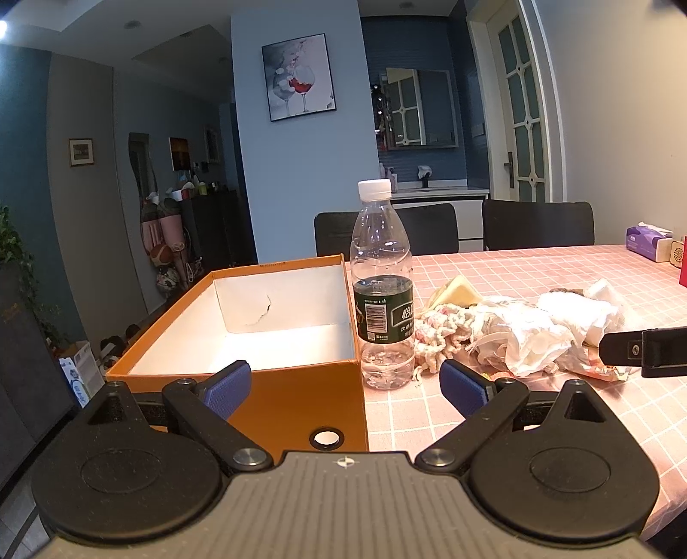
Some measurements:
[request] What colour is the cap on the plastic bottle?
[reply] The cap on the bottle is white.
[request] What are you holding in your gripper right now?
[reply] I'm not holding anything; my gripper is open and empty.
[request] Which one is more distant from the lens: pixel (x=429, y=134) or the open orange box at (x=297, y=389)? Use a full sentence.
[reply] Between the open orange box at (x=297, y=389) and pixel (x=429, y=134), the one that lies farther from the camera is pixel (x=429, y=134).
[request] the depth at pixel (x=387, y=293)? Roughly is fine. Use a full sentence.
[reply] Relative to the camera, pixel (x=387, y=293) sits at a depth of 31 centimetres.
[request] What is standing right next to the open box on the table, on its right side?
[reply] A clear plastic bottle with a dark label is standing just to the right of the open box.
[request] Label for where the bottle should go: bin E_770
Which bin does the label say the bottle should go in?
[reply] The label says the bottle should go in bin E_770.
